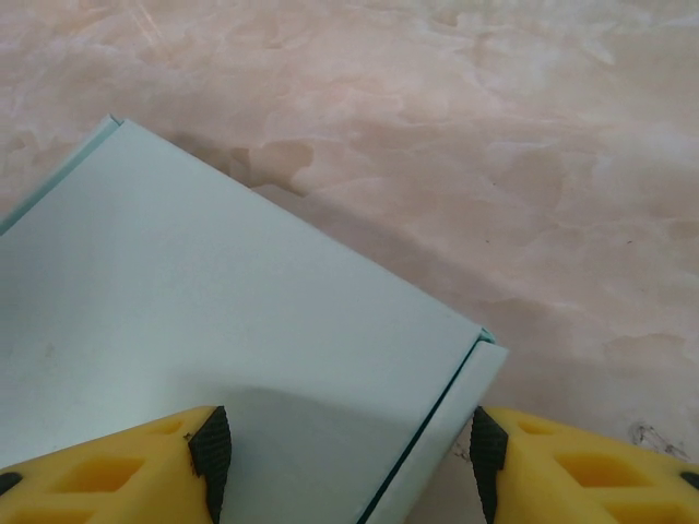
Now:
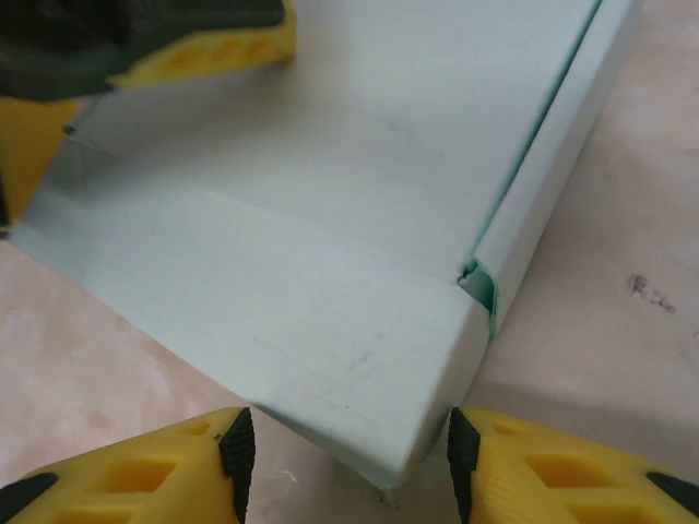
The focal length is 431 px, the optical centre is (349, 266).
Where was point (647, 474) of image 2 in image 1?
on the gripper
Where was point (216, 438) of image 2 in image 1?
on the gripper
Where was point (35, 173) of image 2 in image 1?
out of view
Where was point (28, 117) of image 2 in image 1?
out of view
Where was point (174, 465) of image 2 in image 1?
on the gripper
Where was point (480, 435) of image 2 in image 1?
on the gripper
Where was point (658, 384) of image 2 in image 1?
out of view
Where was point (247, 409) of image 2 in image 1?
on the gripper
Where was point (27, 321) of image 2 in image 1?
out of view
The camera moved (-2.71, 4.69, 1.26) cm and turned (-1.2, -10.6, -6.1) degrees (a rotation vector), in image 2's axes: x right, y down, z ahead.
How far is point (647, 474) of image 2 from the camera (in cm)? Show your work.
In image 1: it moves with the camera, so can't triangulate
Estimated depth: about 6.2 cm
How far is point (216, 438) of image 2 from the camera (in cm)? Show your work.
In image 1: it moves with the camera, so can't triangulate
Estimated depth: about 7.5 cm
